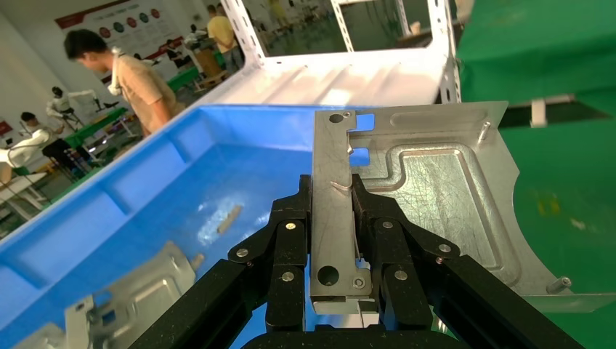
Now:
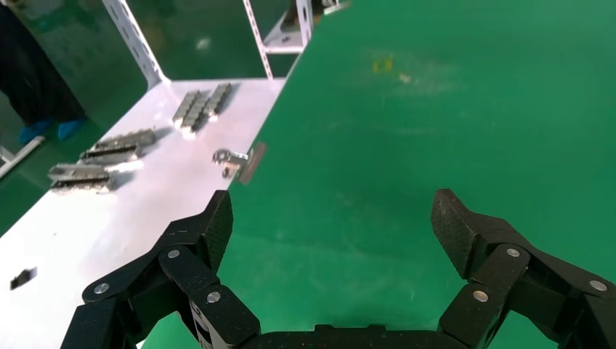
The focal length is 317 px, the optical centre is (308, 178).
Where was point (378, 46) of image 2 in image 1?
[536, 182]
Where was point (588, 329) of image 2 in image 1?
on the gripper
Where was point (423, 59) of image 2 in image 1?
[594, 201]
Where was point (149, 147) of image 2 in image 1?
hidden
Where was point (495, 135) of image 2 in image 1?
out of view
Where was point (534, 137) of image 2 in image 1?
out of view
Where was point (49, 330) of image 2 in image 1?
out of view
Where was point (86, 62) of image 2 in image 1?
hidden
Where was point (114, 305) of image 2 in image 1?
on the gripper
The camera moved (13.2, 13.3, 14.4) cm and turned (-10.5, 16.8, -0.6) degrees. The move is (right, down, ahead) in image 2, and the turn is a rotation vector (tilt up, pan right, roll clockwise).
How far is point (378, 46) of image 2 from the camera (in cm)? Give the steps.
Same point in image 1: (536, 182)
Lens distortion: small
With the camera's turn undone = (536, 182) rotated by (10.5, -16.8, 0.6) degrees = (419, 128)
Disparity in y = 128 − 46 = 82 px
Pixels from centre = 128 − 178 = -50 px
Depth = (focal length × move down − pixels from centre × move ahead) / disparity = (317 × 13.3 − (-50) × 14.4) / 82 = (4216.1 − (-720)) / 82 = 4936.1 / 82 = 60.2 cm
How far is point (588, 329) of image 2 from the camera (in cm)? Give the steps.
Same point in image 1: it moves with the camera, so can't triangulate
Estimated depth ≈ 8.5 cm
